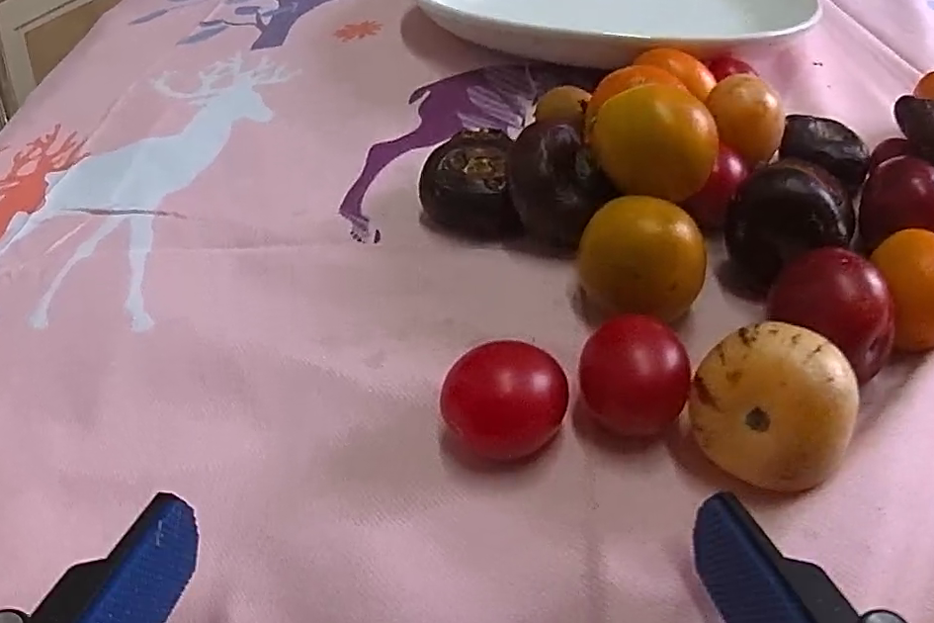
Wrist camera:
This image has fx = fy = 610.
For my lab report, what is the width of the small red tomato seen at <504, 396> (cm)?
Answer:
2.9 centimetres
